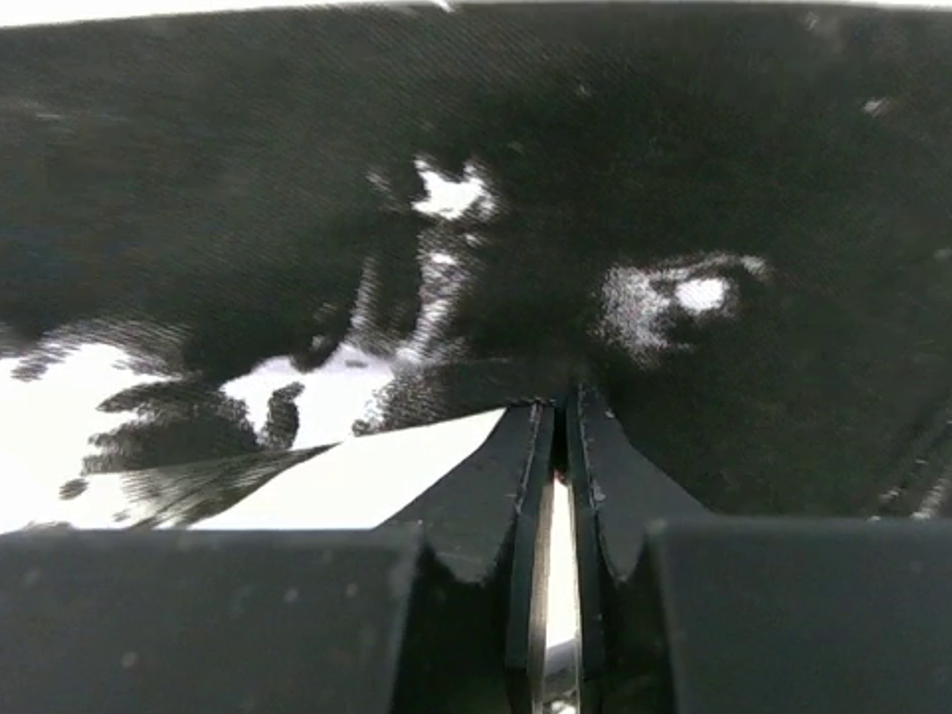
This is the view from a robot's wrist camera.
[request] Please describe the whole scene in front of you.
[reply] A dark, black surface with a fine texture fills most of the view, broken up by bright white patches and glare. My dark gripper fingers reach in from the bottom and come close together near the middle. A thin strip of white shows along the top edge.
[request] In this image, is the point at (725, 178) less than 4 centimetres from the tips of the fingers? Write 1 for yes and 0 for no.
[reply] 0
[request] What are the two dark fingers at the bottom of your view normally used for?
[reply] They are normally used for gripping and holding objects.
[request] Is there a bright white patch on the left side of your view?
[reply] Yes, there is a bright white patch on the left side.
